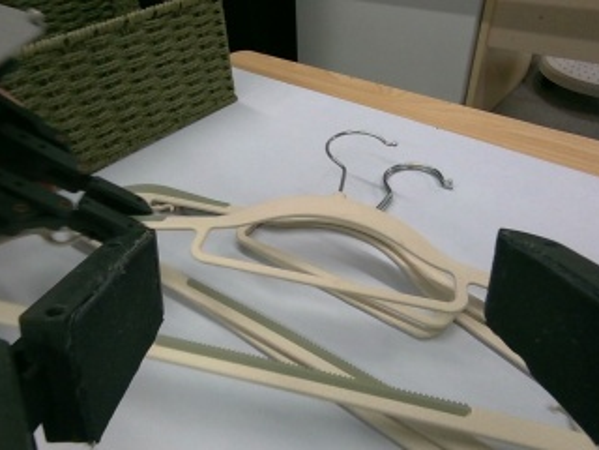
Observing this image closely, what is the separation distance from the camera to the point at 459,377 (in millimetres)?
211

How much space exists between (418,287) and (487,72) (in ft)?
4.628

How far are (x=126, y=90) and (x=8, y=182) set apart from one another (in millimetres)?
208

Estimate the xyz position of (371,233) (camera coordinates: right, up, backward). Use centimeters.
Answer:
(5.0, -0.6, -28.3)

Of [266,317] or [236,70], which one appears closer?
[266,317]

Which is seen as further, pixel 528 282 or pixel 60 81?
pixel 60 81

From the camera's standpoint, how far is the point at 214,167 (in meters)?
0.376

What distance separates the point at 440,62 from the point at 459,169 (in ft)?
4.007

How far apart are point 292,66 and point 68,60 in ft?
1.062

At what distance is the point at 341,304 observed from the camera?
25.1cm

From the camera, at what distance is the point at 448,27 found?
4.329 feet

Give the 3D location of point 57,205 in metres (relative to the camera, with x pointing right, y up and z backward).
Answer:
(-0.128, 0.010, -0.210)

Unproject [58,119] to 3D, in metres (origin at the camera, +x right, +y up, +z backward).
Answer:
(-0.207, 0.091, -0.342)

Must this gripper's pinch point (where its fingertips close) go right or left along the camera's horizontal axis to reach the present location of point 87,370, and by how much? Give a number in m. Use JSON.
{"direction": "left", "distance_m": 0.040}

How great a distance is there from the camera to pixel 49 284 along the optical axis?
28.1cm

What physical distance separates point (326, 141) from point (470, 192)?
0.466ft

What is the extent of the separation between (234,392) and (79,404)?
161mm

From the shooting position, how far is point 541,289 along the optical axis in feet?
0.275

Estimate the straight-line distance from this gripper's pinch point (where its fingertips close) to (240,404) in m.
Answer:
0.133

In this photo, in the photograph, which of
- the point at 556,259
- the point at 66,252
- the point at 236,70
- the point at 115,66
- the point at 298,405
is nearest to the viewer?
the point at 556,259

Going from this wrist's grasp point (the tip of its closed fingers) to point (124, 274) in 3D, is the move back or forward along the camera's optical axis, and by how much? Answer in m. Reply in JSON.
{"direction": "back", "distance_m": 0.035}

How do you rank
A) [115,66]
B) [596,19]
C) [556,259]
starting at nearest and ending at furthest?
[556,259], [115,66], [596,19]

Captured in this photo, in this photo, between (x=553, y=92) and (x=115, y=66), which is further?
(x=553, y=92)

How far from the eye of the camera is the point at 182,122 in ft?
1.426

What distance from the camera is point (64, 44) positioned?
1.058ft

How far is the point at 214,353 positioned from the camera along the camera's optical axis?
19.7cm

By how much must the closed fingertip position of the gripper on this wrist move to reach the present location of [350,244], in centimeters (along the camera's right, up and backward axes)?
(3.1, -0.7, -17.6)
